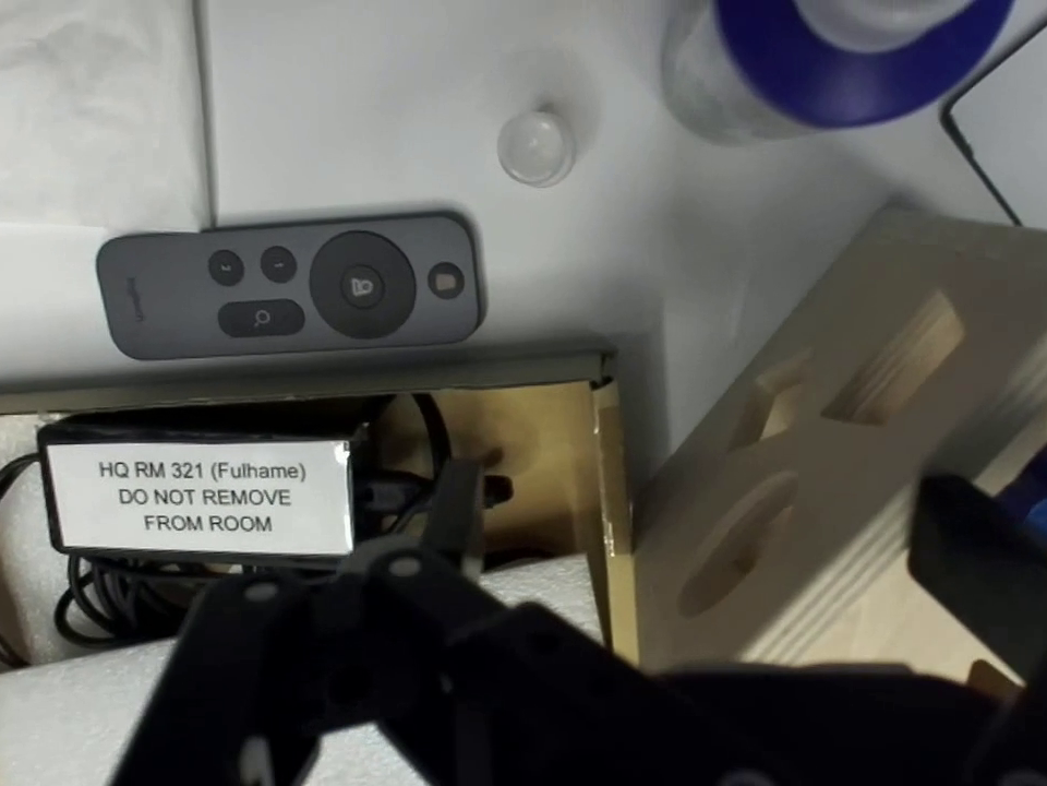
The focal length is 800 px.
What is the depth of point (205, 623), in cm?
10.1
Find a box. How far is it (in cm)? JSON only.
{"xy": [529, 407], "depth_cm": 30.0}
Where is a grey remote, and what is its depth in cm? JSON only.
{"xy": [359, 282], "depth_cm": 28.9}
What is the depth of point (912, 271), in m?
0.22
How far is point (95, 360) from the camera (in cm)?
31.1
